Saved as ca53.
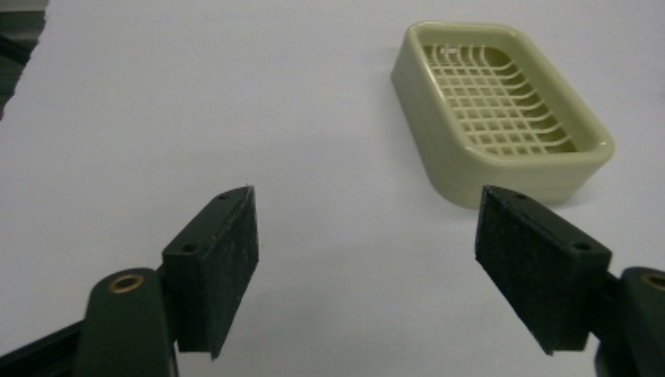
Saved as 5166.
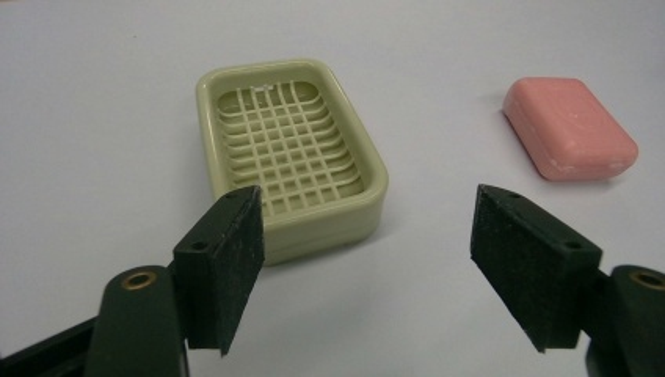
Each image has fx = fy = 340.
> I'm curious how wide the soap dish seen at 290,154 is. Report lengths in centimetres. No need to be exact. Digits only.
8
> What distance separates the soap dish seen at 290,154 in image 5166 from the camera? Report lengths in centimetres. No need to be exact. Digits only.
19
